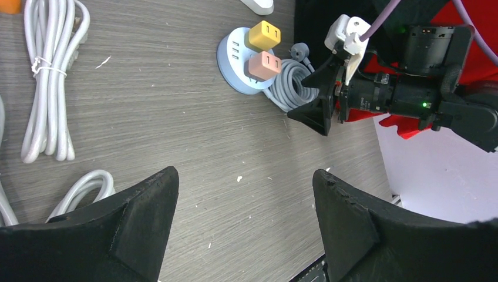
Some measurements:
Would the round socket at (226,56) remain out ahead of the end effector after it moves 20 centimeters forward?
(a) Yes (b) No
(a) Yes
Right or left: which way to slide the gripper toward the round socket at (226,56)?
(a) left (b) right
(a) left
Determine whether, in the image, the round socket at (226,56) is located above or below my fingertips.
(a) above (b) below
(a) above
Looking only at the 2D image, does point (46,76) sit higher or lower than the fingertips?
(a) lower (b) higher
(b) higher
